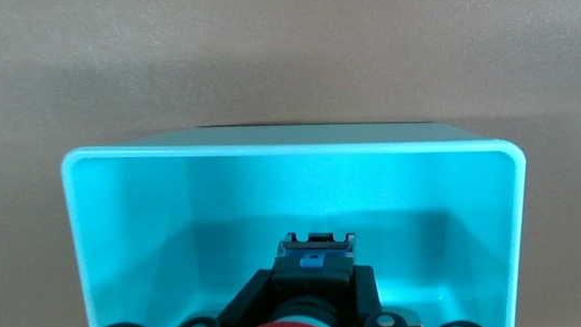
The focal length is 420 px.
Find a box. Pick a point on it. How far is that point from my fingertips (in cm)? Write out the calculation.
Where the fingertips would meet: at (312, 290), depth: about 16.4 cm
Box: at (177, 214), depth: about 19.0 cm
Ahead = object depth - fingertip depth = 19.0 - 16.4 = 2.6 cm
Right of the fingertips: about -6.4 cm
Down from the fingertips: about -2.5 cm
Total distance = sqrt(ahead^2 + right^2 + down^2) = sqrt(2.6^2 + (-6.4)^2 + (-2.5)^2) = 7.3 cm
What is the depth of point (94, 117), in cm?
20.0
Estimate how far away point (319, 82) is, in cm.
19.1
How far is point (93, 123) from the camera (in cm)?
20.0
